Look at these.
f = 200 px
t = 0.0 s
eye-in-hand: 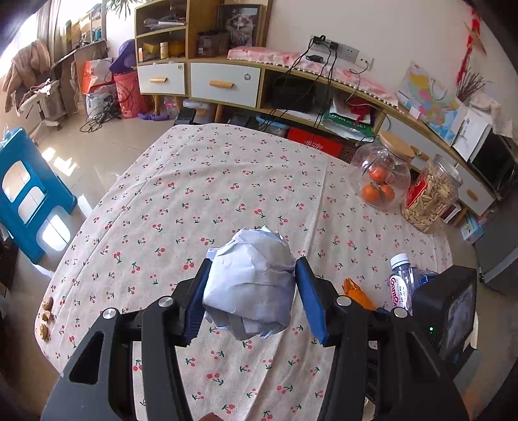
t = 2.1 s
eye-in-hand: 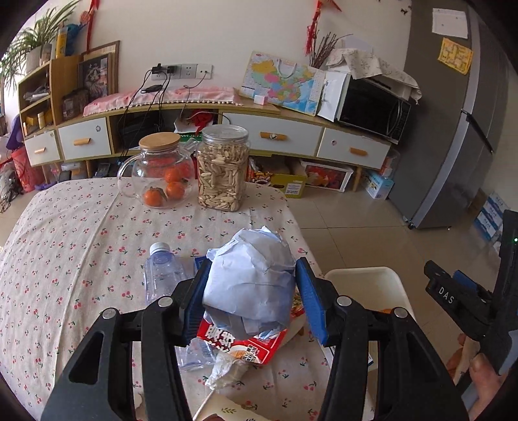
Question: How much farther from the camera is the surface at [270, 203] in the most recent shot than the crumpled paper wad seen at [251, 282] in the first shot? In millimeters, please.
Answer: 353 millimeters

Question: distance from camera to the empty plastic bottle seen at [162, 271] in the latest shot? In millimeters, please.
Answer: 226 millimeters

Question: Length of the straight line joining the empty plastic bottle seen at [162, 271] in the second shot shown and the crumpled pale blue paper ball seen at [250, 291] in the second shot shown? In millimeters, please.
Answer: 183 millimeters

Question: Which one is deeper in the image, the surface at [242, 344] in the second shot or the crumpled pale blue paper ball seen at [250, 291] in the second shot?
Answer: the surface at [242, 344] in the second shot

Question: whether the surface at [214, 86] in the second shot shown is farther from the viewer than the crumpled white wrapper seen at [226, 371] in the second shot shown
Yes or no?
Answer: yes

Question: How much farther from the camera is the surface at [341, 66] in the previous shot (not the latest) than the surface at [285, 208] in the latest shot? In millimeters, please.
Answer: 218 millimeters

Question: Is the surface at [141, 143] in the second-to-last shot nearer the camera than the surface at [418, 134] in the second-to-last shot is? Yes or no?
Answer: no

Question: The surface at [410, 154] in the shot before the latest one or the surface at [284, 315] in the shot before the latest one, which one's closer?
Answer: the surface at [284, 315] in the shot before the latest one

